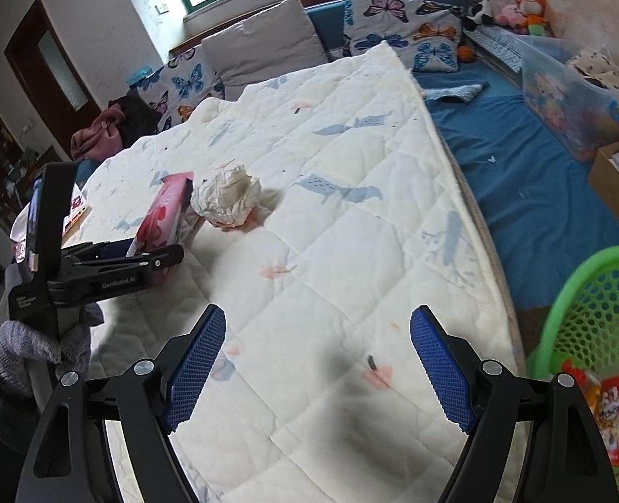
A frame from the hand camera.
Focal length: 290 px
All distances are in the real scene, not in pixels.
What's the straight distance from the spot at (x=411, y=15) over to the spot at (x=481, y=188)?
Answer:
~40.8 in
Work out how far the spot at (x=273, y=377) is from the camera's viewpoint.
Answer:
~6.8 in
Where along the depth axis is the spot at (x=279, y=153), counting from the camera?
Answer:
~12.5 in
